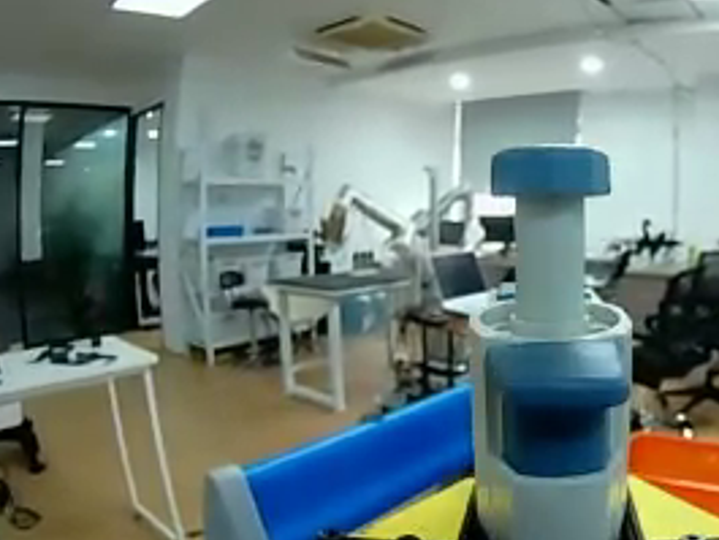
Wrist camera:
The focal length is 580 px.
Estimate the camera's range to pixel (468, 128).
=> About 256.9 in.
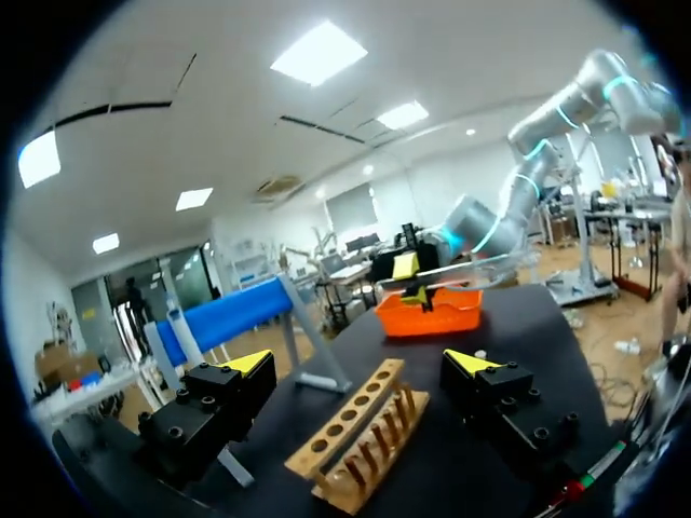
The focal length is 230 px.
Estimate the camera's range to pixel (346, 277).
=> About 88.4 in.
